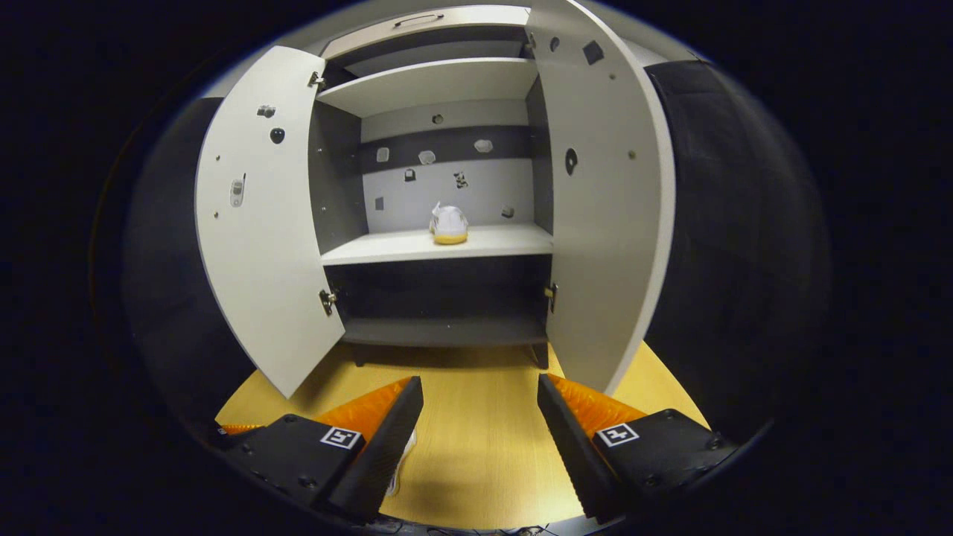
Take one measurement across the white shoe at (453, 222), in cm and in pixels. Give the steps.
Real span: about 7.1 cm
Edge pixels: (430, 222), (467, 222)
Apparent span = 467 - 430 = 37 px
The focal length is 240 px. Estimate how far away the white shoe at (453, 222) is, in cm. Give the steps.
Depth = focal length * real span / apparent span = 240 * 7.1 / 37 = 46.1 cm
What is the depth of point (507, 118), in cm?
53.6
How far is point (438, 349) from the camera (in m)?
0.608
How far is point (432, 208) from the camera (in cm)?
65.0
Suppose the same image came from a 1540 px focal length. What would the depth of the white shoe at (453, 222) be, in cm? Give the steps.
Depth = focal length * real span / apparent span = 1540 * 7.1 / 37 = 295.5 cm
